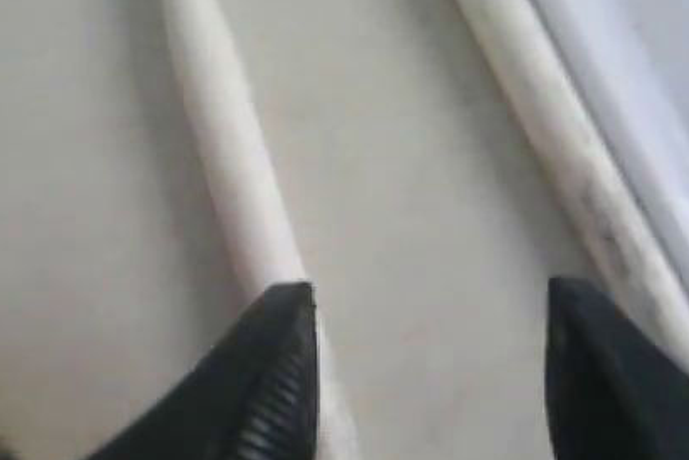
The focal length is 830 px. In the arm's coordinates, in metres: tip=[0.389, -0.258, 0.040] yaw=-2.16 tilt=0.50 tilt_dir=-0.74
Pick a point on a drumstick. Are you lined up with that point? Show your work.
Drumstick: pixel (622, 245)
Spot straight below the gripper: (407, 303)
Offset right in the picture ≈ 0.046 m
Offset up in the picture ≈ 0.013 m
Picture right, in the arm's axes = (cos(yaw), sin(yaw)) = (cos(-2.16), sin(-2.16)) = (-0.556, -0.831)
Picture up, in the arm's axes = (-sin(yaw), cos(yaw)) = (0.831, -0.556)
Move = offset right × picture right + offset up × picture up = 0.046 × (-0.556, -0.831) + 0.013 × (0.831, -0.556) = (-0.015, -0.045) m
Target = tip + move = (0.389, -0.258) + (-0.015, -0.045) = (0.374, -0.303) m
Length of the move = √((-0.015)² + (-0.045)²) = 0.047 m
Lined up (within 0.02 m)? 0.047 ≥ 0.02, so no
